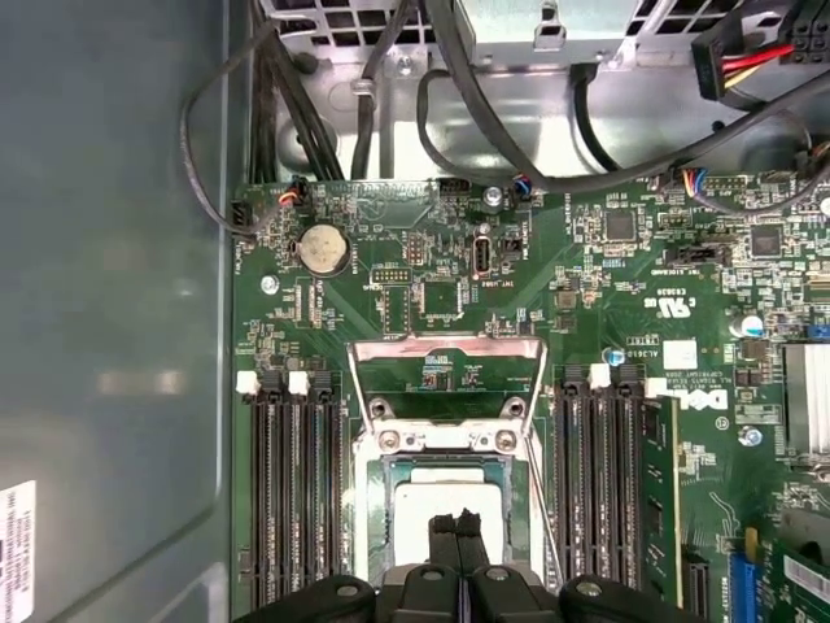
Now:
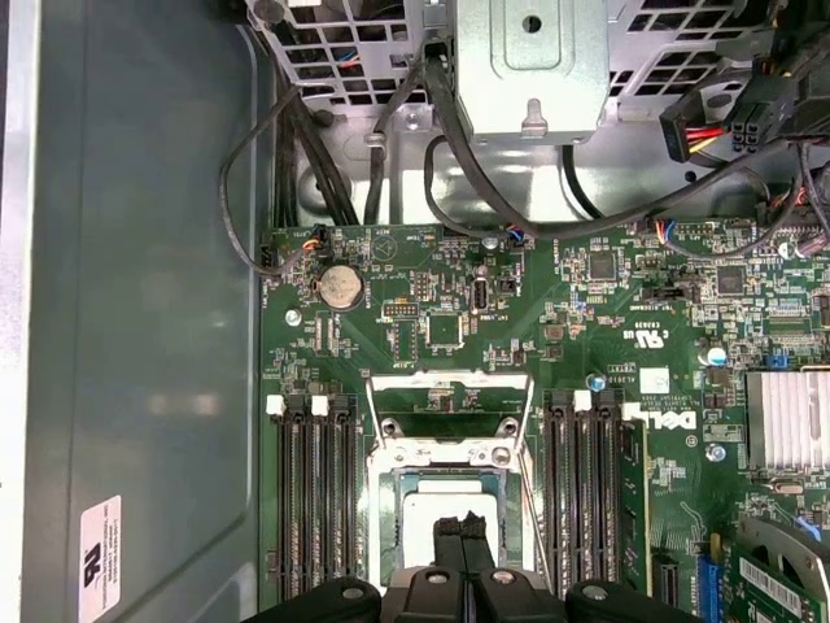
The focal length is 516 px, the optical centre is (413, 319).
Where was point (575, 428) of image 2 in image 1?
[590, 409]
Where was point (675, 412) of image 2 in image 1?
[703, 390]
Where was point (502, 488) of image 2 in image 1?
[507, 477]
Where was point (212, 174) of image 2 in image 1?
[170, 110]
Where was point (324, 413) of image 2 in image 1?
[304, 391]
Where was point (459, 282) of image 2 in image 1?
[458, 243]
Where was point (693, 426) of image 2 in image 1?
[724, 406]
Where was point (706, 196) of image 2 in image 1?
[737, 146]
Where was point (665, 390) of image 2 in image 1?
[693, 365]
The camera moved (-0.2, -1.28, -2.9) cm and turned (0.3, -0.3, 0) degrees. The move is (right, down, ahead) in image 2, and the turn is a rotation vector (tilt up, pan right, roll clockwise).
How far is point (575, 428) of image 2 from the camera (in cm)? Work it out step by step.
In image 1: (590, 409)
Lens distortion: small
Without the rotation = (590, 409) rotated by (-0.3, 0.3, 0) degrees = (593, 412)
Parallax in x = 593 - 575 = 18 px
Pixels from centre = 593 - 413 = 180 px
Depth = (focal length * move right - pixels from centre * move ahead) / parallax = (516 * (-0.2) - 180 * (-2.9)) / 18 = (-103.2 - (-522)) / 18 = 418.8 / 18 = 23.3 cm
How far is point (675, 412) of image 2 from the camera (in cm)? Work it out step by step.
In image 1: (703, 390)
Lens distortion: small
Without the rotation = (703, 390) rotated by (-0.3, 0.3, 0) degrees = (707, 393)
Parallax in x = 707 - 675 = 32 px
Pixels from centre = 707 - 413 = 294 px
Depth = (focal length * move right - pixels from centre * move ahead) / parallax = (516 * (-0.2) - 294 * (-2.9)) / 32 = (-103.2 - (-852.6)) / 32 = 749.4 / 32 = 23.4 cm
